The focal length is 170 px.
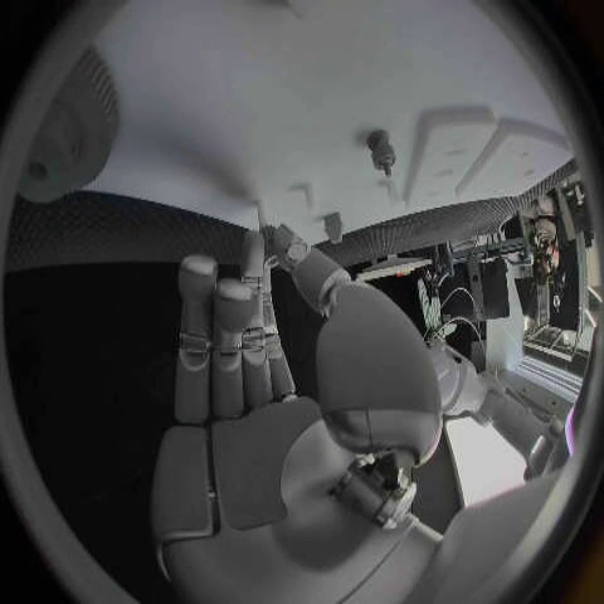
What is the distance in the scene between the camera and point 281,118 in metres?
0.06

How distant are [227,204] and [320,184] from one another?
0.07 m

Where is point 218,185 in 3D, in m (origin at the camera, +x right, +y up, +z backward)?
(-0.051, 0.061, -0.094)

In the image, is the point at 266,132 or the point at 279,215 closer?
the point at 266,132

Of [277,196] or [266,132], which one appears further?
[277,196]

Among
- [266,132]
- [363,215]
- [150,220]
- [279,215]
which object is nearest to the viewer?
[266,132]

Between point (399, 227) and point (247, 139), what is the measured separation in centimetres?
29.1

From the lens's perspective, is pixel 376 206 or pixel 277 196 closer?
pixel 277 196

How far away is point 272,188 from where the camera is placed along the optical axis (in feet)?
0.37

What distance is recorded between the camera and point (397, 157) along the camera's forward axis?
91 millimetres

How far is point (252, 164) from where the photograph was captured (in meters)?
0.09

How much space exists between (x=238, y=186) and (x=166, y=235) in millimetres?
92

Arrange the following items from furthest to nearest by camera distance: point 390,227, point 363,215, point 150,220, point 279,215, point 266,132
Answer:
point 390,227 > point 363,215 > point 279,215 > point 150,220 > point 266,132

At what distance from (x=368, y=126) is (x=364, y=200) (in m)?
0.09

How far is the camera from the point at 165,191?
0.08 m

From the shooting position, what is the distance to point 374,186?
12.8 centimetres

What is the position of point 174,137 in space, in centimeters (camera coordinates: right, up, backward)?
(-5.6, 6.0, -5.1)

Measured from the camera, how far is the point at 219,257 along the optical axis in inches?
9.30

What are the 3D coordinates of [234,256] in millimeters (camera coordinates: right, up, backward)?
(-98, 57, -252)

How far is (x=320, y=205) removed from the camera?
15.2 centimetres

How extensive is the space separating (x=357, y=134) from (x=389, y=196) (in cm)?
7.2

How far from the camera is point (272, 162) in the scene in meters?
0.09
